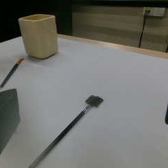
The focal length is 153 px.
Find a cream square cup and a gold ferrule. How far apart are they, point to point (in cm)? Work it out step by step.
Cream square cup: at (38, 34), depth ≈ 40.6 cm
Gold ferrule: at (19, 61), depth ≈ 43.6 cm
Difference across the image ≈ 9.1 cm
Depth difference = 43.6 - 40.6 = 3.0 cm
Distance = √(difference across the image² + depth difference²) = √(9.1² + 3.0²) = 9.6 cm
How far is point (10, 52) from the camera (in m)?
0.518
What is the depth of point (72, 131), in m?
0.225
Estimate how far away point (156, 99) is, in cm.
27.3
